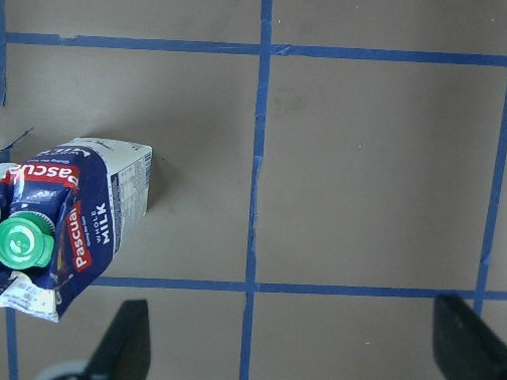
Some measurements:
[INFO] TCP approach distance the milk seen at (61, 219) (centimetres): 11.3
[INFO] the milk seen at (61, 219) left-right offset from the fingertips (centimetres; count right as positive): -12.4
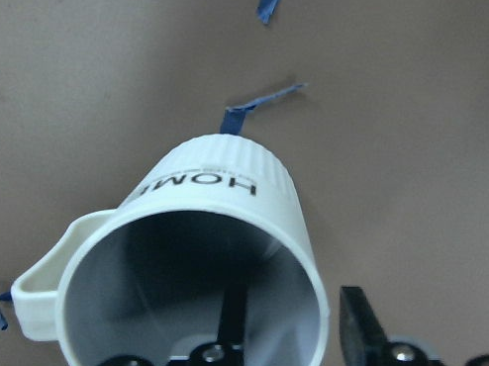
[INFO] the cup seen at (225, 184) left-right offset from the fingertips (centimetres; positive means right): -2.3
